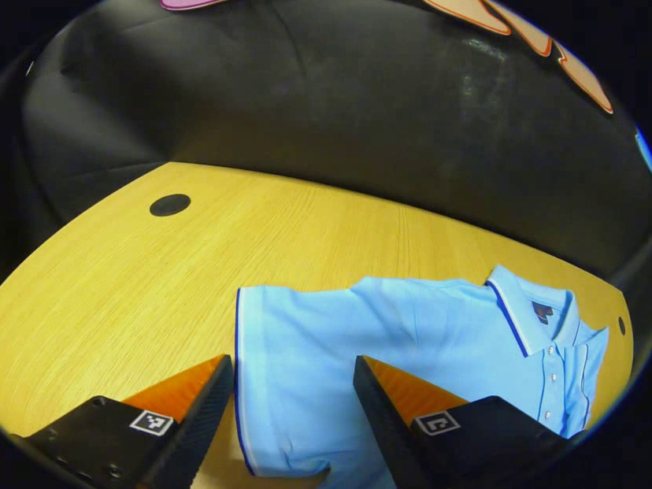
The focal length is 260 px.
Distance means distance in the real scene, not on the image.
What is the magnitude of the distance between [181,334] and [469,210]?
355mm

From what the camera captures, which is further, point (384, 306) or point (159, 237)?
point (159, 237)

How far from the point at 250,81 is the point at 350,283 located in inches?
10.93

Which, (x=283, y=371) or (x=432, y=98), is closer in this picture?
(x=283, y=371)

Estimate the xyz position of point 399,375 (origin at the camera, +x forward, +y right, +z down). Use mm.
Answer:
(115, 42, 78)

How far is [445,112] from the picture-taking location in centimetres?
21.8

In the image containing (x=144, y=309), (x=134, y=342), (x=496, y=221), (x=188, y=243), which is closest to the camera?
(x=134, y=342)

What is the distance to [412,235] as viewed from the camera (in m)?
0.267

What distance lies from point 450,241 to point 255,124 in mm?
285

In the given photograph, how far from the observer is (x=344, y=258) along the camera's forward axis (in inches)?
8.71

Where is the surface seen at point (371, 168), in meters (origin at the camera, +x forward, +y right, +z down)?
(0.295, 0.057, -0.105)

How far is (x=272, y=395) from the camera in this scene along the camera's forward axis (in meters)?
0.119

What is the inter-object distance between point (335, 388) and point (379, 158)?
0.885 feet

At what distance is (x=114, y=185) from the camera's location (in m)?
0.337

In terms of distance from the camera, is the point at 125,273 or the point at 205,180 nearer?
the point at 125,273

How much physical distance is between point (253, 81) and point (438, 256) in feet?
0.993

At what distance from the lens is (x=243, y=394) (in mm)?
116

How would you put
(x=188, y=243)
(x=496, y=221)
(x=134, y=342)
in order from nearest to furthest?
(x=134, y=342)
(x=188, y=243)
(x=496, y=221)

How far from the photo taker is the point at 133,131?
0.289m

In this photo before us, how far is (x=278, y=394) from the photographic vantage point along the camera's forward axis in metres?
0.121

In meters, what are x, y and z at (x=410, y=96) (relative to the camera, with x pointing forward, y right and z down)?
(0.215, 0.096, -0.179)

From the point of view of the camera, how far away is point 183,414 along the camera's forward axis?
6.5 cm

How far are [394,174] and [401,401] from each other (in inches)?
10.79
